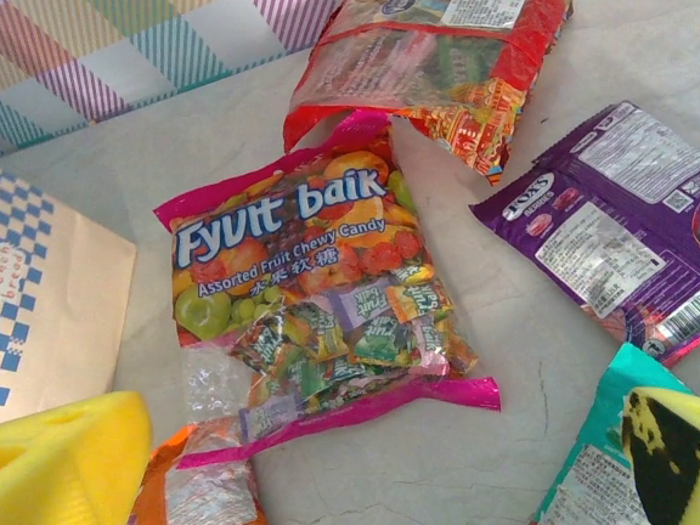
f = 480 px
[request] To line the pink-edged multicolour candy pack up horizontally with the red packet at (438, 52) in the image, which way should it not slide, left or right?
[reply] Left
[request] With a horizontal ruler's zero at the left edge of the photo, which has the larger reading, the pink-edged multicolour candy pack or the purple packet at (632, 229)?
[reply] The purple packet
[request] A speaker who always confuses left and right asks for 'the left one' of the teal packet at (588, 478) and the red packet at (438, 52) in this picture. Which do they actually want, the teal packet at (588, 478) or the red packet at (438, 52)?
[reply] The teal packet
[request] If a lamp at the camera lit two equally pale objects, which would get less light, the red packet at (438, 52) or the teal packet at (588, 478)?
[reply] The red packet
